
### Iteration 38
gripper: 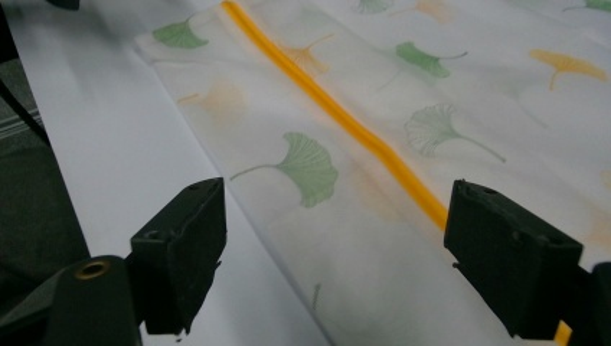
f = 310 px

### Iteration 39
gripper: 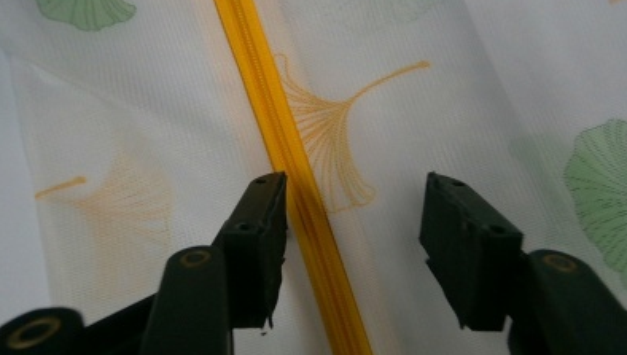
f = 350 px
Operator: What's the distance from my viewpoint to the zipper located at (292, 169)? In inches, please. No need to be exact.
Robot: 4 in
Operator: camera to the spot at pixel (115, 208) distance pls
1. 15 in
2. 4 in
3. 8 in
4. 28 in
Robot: 2. 4 in
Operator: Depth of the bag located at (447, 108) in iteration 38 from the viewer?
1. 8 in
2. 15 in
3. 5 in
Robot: 1. 8 in
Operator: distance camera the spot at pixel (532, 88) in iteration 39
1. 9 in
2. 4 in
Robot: 2. 4 in
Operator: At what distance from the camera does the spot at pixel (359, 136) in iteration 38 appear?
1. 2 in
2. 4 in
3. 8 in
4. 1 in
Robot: 3. 8 in
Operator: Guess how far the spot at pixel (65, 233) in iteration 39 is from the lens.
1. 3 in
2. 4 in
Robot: 2. 4 in
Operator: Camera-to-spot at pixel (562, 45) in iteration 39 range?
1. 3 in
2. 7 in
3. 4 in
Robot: 3. 4 in
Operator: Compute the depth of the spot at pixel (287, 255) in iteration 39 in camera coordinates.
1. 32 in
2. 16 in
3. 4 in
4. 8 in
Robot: 3. 4 in
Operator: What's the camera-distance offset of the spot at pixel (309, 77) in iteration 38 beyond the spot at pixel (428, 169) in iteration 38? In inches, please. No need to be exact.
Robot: 2 in
